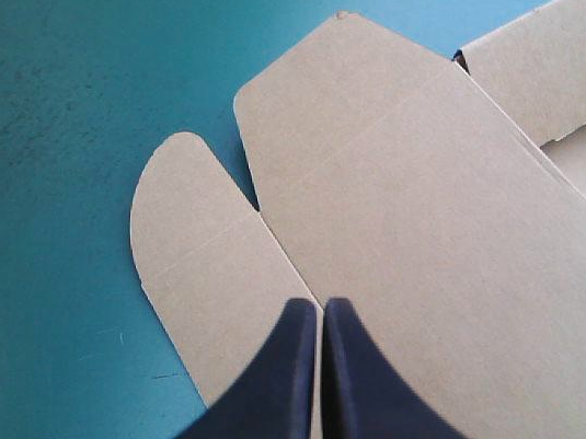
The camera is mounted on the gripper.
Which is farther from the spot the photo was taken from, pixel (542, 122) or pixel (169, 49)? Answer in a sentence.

Pixel (169, 49) is farther.

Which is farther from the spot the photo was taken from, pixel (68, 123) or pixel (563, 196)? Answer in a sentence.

Pixel (68, 123) is farther.

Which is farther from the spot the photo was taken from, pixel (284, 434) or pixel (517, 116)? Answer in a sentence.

Pixel (517, 116) is farther.

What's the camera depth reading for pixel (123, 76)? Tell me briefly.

Looks like 481 millimeters.

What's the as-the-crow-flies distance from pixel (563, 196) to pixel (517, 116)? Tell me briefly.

Best guess: 97 millimeters.

